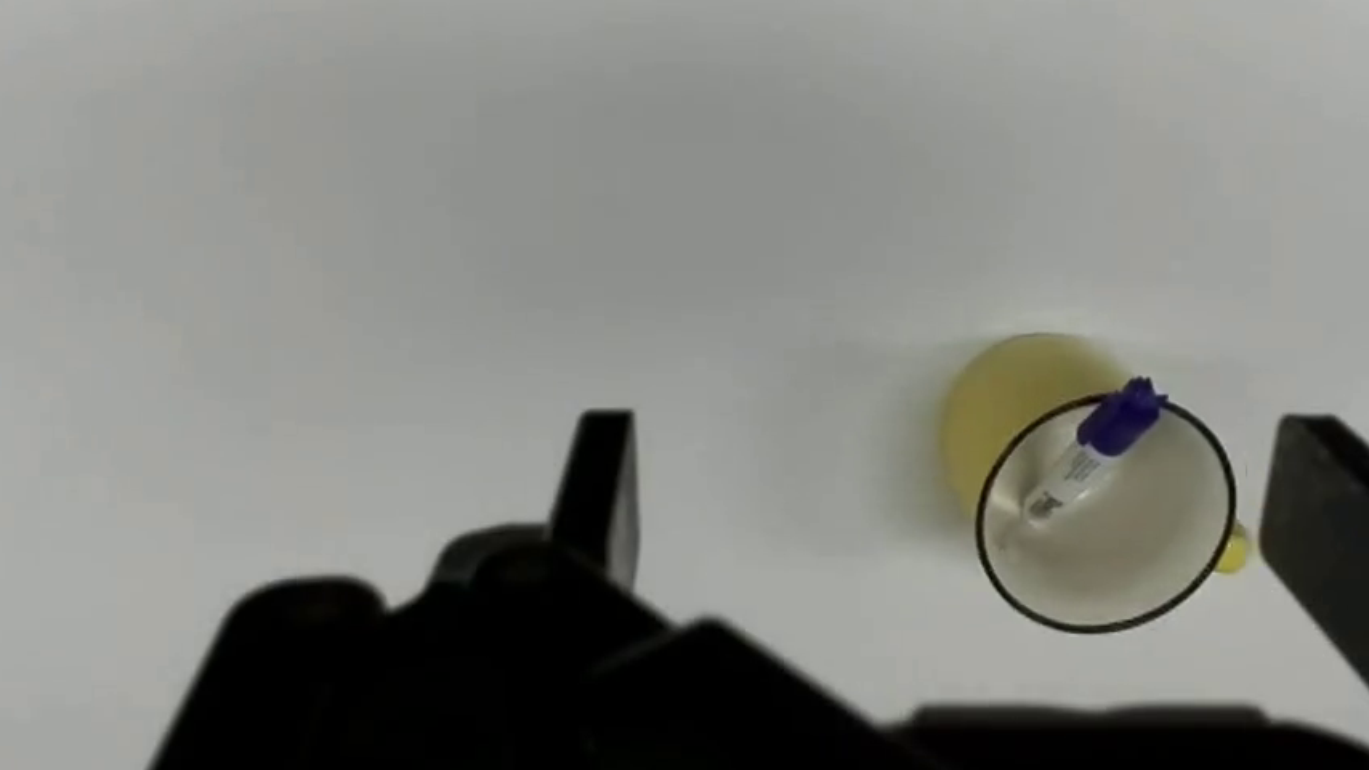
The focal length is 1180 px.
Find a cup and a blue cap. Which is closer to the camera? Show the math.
Cup: at (1098, 568), depth ~ 46.6 cm
Blue cap: at (1121, 419), depth ~ 39.7 cm
Compare the depths: 39.7 < 46.6
Closer: blue cap
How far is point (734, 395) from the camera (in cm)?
49.8
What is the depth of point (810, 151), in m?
0.468
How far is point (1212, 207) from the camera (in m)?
0.484
